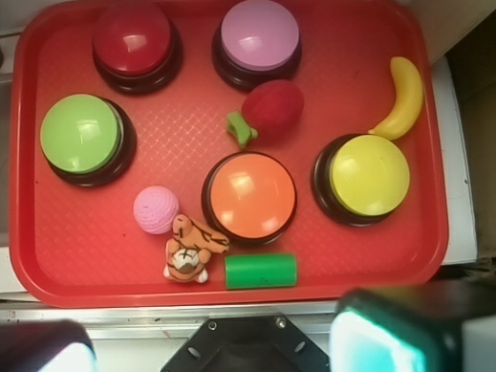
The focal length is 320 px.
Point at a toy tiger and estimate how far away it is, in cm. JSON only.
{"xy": [189, 249], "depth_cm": 27.1}
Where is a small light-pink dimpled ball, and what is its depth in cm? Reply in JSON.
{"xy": [156, 209], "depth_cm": 26.3}
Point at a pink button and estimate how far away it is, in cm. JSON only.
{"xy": [259, 40], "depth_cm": 27.6}
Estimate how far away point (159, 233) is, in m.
0.27
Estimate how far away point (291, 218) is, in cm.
27.2
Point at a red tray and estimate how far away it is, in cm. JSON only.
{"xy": [53, 270], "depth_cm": 29.0}
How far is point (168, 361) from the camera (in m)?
0.27
